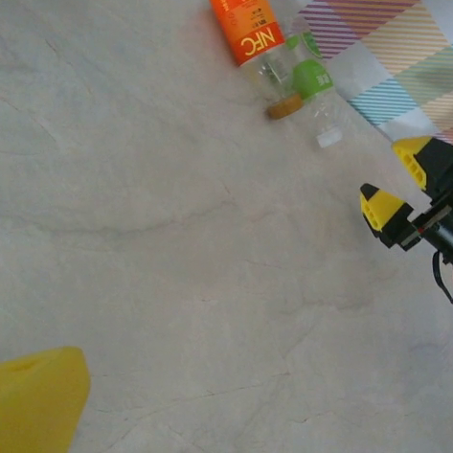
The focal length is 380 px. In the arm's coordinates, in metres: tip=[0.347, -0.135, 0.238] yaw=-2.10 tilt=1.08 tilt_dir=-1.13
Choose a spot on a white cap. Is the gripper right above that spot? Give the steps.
White cap: pixel (331, 136)
Going straight down, the gripper lands at: (22, 368)
Error right in the image ≈ 0.279 m
Error up in the image ≈ 0.277 m
Image right, in the arm's axes = (cos(yaw), sin(yaw)) = (cos(-2.10), sin(-2.10)) = (-0.505, -0.863)
Image up, in the arm's axes = (-sin(yaw), cos(yaw)) = (0.863, -0.505)
Move = error right × image right + error up × image up = 0.279 × (-0.505, -0.863) + 0.277 × (0.863, -0.505) = (0.098, -0.381) m
Goal = tip + move = (0.347, -0.135) + (0.098, -0.381) = (0.445, -0.516) m
Length of the move = √(0.098² + (-0.381)²) = 0.393 m
Lined up (within 0.02 m)? 0.393 ≥ 0.02, so no
